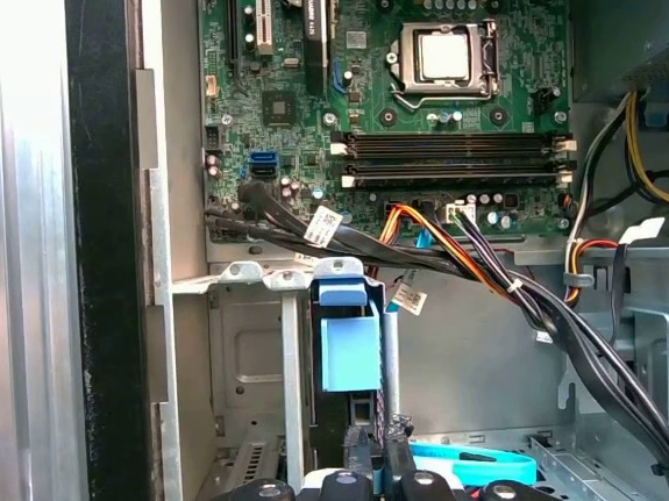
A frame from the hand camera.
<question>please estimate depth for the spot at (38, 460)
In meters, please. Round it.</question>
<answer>0.31 meters</answer>
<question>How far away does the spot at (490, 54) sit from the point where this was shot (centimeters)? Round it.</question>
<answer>31 centimeters</answer>
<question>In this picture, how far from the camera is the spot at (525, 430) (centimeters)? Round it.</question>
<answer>33 centimeters</answer>
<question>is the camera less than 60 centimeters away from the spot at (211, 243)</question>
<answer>Yes</answer>
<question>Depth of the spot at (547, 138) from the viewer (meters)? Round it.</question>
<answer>0.30 meters</answer>
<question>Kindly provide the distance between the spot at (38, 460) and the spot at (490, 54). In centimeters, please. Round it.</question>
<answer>41 centimeters</answer>
